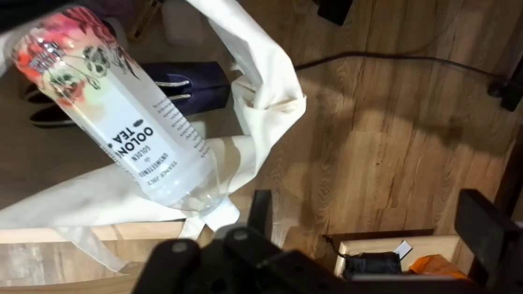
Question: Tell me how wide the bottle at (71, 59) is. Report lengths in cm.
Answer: 6.6 centimetres.

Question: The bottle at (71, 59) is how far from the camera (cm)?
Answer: 24.0 centimetres.

